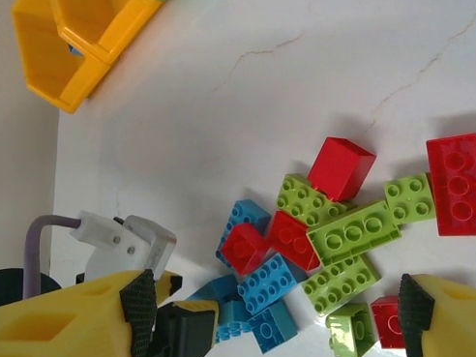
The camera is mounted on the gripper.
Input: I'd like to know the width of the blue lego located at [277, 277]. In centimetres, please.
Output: 3.1 centimetres
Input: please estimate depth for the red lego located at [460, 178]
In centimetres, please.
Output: 24.5 centimetres
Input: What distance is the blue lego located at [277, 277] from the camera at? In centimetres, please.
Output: 33.3 centimetres
